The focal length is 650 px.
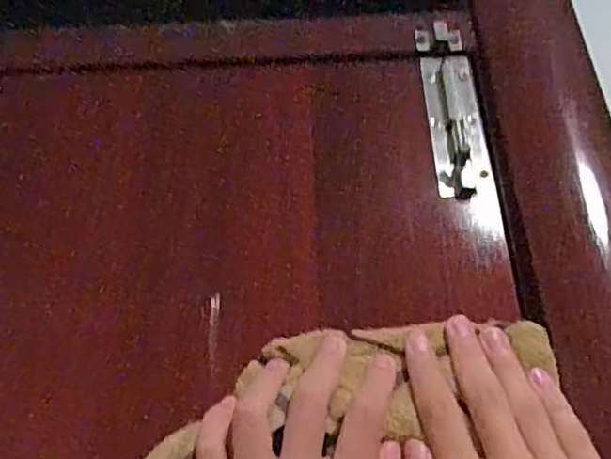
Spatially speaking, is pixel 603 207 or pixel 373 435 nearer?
pixel 373 435

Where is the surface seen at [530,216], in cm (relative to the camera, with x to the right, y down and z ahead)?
(14.0, -0.8, 40.5)

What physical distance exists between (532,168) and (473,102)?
7.4 centimetres

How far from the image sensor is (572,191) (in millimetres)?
405

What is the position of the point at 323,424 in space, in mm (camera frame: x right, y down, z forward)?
(9, 98, 325)

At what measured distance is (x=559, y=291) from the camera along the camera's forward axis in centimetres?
37.3

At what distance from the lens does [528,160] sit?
16.76 inches

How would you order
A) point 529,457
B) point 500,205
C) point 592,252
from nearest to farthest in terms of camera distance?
1. point 529,457
2. point 592,252
3. point 500,205

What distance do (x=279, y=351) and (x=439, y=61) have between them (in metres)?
0.259

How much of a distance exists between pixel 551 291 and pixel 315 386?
14.9 cm

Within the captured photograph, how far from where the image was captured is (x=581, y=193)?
1.319 ft

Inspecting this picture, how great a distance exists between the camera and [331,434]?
0.326 m

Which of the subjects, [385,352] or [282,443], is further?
[385,352]

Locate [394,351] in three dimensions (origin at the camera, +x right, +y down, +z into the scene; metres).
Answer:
(0.050, 0.068, 0.365)

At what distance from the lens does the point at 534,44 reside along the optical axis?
47.2 centimetres

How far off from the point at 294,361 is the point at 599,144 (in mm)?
243

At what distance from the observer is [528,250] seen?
39.4 centimetres

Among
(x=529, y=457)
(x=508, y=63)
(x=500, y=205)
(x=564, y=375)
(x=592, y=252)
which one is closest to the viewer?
(x=529, y=457)

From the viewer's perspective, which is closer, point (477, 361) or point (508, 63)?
point (477, 361)

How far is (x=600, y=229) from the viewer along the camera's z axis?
0.388 metres

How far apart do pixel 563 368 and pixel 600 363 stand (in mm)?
19

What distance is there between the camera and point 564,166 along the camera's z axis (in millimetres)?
415

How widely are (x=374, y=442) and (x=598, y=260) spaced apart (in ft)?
0.564
